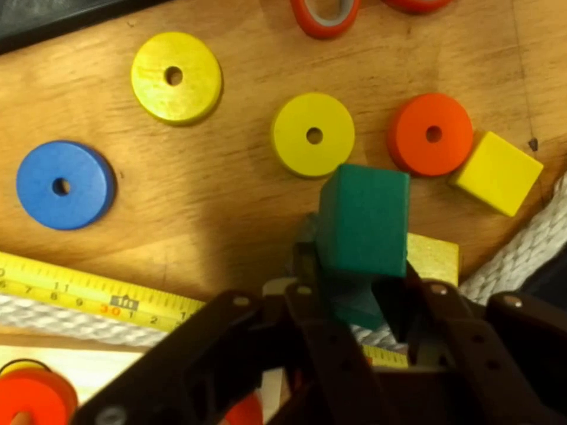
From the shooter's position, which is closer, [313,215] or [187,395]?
[187,395]

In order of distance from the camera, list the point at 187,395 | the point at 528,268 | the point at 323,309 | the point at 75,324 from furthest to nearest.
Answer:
the point at 528,268
the point at 75,324
the point at 323,309
the point at 187,395

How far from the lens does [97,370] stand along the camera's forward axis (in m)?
0.19

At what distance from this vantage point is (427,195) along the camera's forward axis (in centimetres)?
20.6

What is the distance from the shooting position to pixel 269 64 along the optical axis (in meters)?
0.19

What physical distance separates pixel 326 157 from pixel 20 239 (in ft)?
0.46

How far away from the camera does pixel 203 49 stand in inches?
6.94

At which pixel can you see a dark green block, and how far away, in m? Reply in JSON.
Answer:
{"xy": [364, 221], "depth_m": 0.140}

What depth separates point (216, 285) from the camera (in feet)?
0.66

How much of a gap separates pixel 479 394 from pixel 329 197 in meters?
0.08

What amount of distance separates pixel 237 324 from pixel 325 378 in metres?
0.03

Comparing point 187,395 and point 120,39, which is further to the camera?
point 120,39

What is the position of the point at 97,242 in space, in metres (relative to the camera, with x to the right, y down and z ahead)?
(-0.083, 0.013, 0.191)

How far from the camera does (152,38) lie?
173mm

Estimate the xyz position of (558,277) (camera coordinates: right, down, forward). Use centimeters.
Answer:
(12.6, 3.0, 20.4)

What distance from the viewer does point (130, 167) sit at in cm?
18.8

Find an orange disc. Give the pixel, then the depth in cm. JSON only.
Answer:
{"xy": [430, 135], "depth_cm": 19.6}

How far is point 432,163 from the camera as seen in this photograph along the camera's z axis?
7.59 inches

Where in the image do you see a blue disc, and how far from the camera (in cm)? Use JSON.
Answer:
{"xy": [65, 184], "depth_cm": 18.3}

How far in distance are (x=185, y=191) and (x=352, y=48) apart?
97 mm
